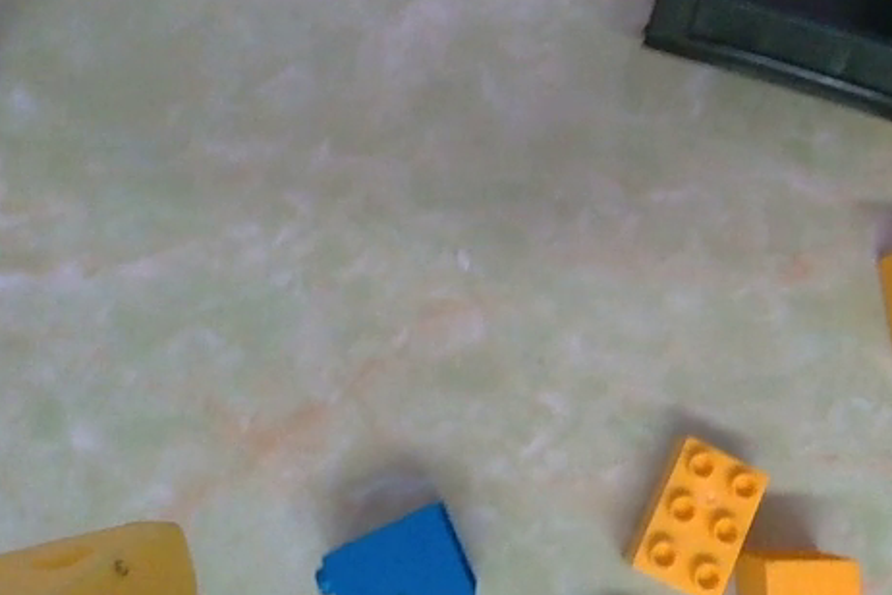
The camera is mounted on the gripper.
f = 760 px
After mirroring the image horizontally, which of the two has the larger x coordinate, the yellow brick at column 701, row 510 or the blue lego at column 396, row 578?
the blue lego

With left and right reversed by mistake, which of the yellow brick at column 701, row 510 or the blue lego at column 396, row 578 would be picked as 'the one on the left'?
the yellow brick

